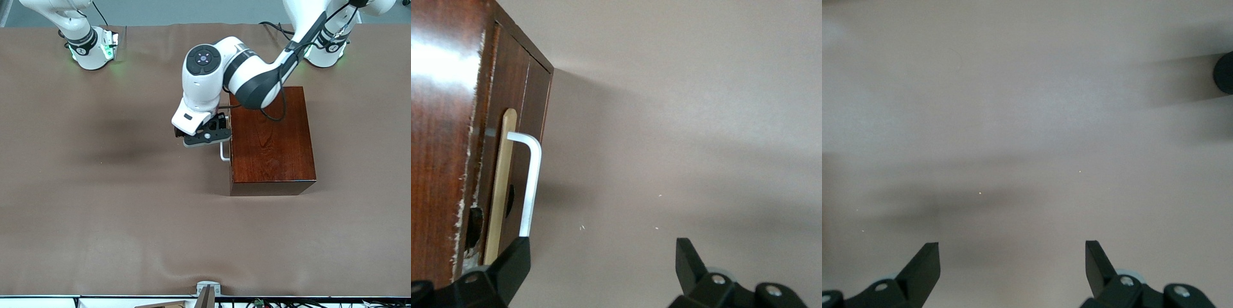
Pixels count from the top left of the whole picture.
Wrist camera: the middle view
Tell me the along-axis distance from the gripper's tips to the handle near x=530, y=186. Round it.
I'd say 3 in.
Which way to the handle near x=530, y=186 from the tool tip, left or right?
The handle near x=530, y=186? left.
